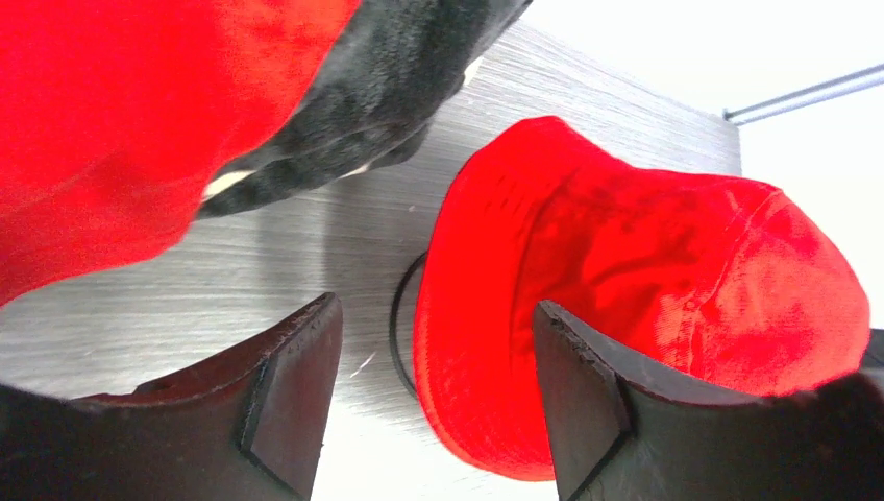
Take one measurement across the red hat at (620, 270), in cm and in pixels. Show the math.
Actual size ≈ 17.8 cm
Endpoints: (414, 342), (799, 208)
Size in the image = √((799 - 414)² + (342 - 208)²) = 408 px
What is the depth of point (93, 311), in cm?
23.4
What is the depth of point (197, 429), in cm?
6.2
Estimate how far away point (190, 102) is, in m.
0.093
